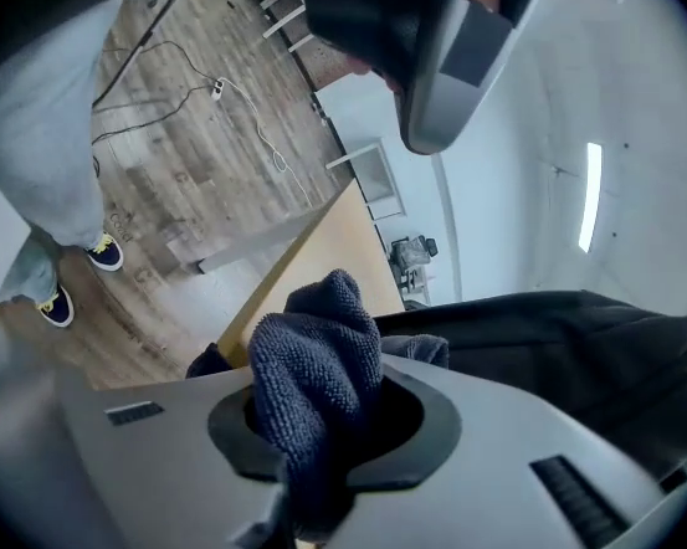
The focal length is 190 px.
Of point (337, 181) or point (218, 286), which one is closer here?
point (218, 286)

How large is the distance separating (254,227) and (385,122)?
2.61 m

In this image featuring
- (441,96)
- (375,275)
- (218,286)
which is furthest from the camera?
(218,286)

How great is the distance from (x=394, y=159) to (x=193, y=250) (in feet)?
9.74

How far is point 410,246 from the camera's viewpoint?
3184mm

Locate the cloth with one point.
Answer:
(313, 362)

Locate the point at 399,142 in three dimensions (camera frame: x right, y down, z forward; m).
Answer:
(0.871, -2.003, 2.418)

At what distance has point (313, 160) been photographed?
1.88 metres

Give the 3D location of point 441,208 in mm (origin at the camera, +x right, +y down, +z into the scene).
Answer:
(1704, -1125, 2921)

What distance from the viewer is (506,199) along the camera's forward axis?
7.956ft

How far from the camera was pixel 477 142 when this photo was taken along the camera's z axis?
2.04m

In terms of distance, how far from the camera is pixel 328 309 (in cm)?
8.6

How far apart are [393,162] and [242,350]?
3242mm

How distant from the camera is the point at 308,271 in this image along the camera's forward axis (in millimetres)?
194

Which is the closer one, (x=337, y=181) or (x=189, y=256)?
(x=189, y=256)

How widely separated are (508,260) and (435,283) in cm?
163.2

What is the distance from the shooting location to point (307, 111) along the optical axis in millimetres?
1938

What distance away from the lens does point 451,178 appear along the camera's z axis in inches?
99.12
